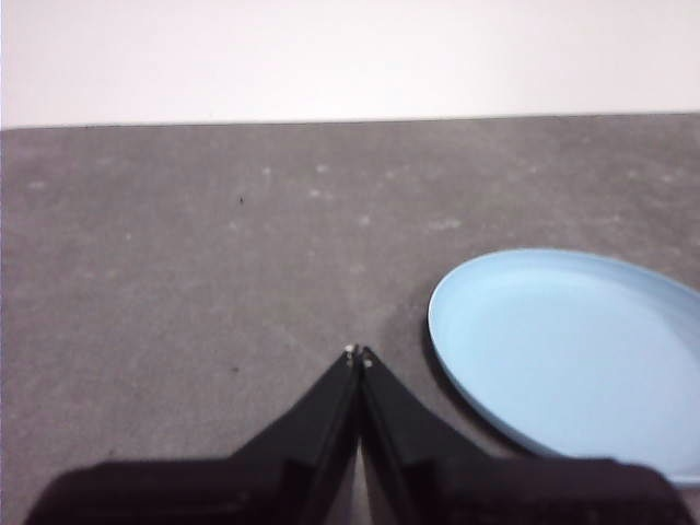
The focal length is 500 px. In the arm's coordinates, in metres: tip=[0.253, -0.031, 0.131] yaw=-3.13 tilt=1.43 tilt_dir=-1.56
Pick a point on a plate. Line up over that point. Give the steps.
Plate: at (572, 349)
Where the gripper would land: below the image
Offset right in the image: about 0.143 m
Offset up in the image: about 0.155 m
Image right, in the arm's axes = (cos(yaw), sin(yaw)) = (cos(-3.13), sin(-3.13)) = (-1.000, -0.012)
Image up, in the arm's axes = (-sin(yaw), cos(yaw)) = (0.012, -1.000)
Move = offset right * image right + offset up * image up = 0.143 * (-1.000, -0.012) + 0.155 * (0.012, -1.000) = (-0.141, -0.157) m
New position = tip + move = (0.253, -0.031) + (-0.141, -0.157) = (0.112, -0.188) m
Distance to move = sqrt((-0.141)^2 + (-0.157)^2) = 0.211 m
Lined up already (within 0.02 m)? 0.211 >= 0.02, so no
